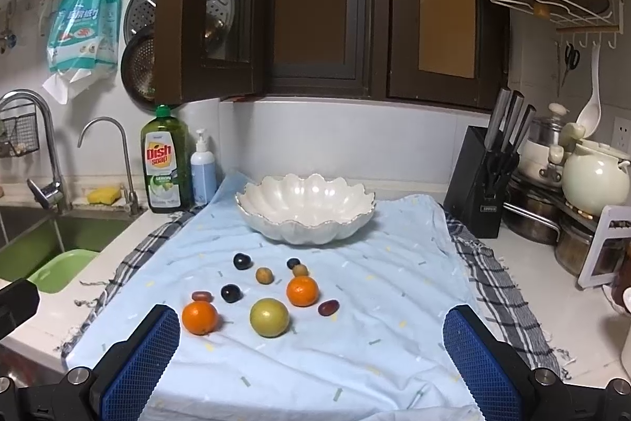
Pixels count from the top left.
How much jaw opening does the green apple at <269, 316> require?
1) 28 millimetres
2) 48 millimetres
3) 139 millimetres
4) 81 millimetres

2) 48 millimetres

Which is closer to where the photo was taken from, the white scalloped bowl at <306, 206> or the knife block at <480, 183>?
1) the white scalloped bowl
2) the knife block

2) the knife block

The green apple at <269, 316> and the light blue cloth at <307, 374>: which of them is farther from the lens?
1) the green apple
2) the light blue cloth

1) the green apple

